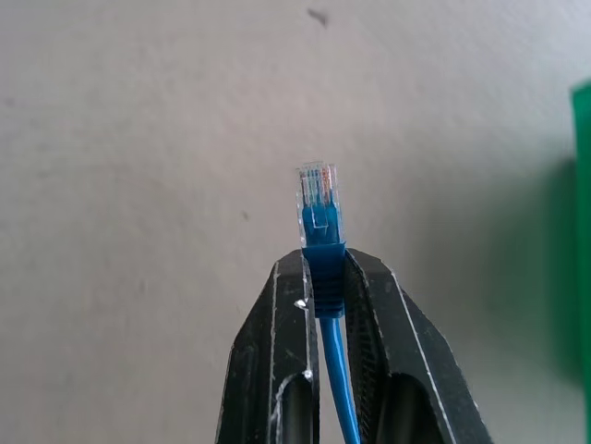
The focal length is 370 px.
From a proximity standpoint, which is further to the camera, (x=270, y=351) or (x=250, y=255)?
(x=250, y=255)

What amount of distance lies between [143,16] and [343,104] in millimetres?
81

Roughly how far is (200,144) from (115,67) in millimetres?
42

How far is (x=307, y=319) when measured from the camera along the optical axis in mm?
66

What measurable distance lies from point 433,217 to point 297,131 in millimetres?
61

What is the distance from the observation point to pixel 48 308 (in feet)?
0.391

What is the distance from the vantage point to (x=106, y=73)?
130 mm

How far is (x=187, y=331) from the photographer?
123mm

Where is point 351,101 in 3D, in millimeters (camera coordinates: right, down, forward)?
(23, -46, 140)

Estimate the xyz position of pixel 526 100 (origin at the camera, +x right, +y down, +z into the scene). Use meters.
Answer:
(0.097, -0.050, 0.148)

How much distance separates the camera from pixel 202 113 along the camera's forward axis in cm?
13.3

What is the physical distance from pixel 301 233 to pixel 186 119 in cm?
6.4

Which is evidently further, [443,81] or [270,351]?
[443,81]

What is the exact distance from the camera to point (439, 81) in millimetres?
145

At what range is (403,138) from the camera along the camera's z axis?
14.1 cm

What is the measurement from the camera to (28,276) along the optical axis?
0.119 metres

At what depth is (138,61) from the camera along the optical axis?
132 millimetres

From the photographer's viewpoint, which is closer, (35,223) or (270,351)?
(270,351)

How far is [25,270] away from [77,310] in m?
0.021

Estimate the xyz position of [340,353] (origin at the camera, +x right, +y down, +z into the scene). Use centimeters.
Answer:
(1.3, 3.5, 9.8)

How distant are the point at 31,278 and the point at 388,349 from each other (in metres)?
0.118

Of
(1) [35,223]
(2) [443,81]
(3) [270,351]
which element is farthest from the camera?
(2) [443,81]

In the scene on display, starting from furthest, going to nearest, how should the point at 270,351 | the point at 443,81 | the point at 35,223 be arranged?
the point at 443,81 > the point at 35,223 > the point at 270,351
